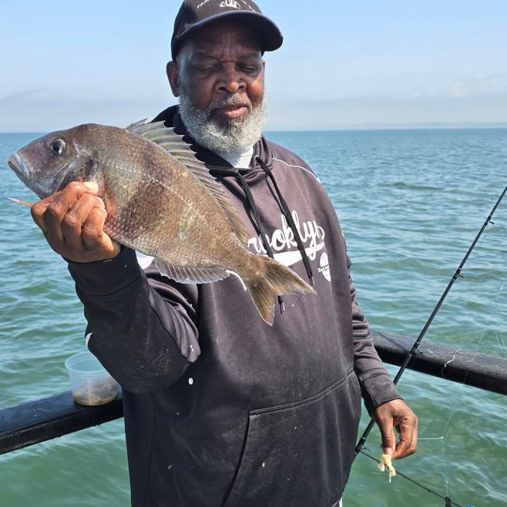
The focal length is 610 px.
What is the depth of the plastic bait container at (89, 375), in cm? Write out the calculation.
Opposite edges: (86, 351), (99, 405)
Real size ≈ 23.0 cm
Size in the image = √((99 - 86)² + (405 - 351)²) = 56 px
Distance from the camera = focal length × real size / size in the image = 610 × 23.0 / 56 = 250.5 cm
